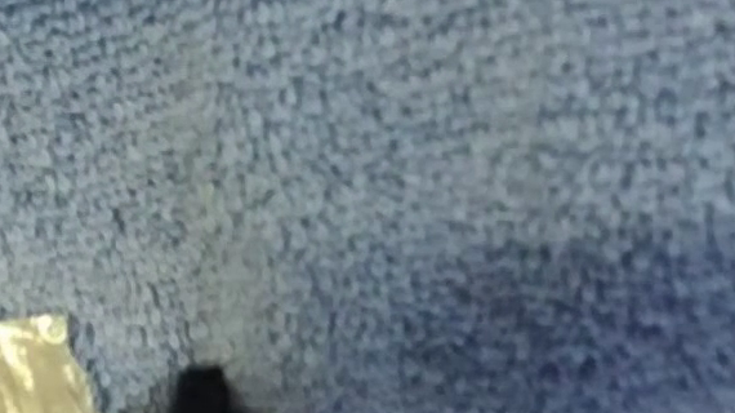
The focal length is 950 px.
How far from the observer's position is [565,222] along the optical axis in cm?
13.9

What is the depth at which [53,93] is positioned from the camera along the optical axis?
0.499 ft

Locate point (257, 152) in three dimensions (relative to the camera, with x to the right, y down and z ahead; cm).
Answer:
(-1.7, -0.8, 14.6)

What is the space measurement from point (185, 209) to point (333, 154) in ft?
0.087

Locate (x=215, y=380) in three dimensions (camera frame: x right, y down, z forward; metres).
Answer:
(-0.024, 0.027, 0.147)

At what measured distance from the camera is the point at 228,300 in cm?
15.1

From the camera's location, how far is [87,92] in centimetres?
15.1

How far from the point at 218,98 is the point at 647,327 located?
0.073 meters

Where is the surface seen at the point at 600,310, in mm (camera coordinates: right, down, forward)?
(34, 15, 140)

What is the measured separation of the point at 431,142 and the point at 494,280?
0.023 metres

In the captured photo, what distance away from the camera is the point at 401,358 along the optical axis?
0.484ft

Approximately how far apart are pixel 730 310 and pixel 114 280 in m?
0.096

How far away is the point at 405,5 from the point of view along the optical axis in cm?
13.9

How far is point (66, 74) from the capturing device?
151mm

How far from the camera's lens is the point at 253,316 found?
0.495 feet

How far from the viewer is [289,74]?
143 mm

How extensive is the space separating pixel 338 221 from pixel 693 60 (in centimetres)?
5.5
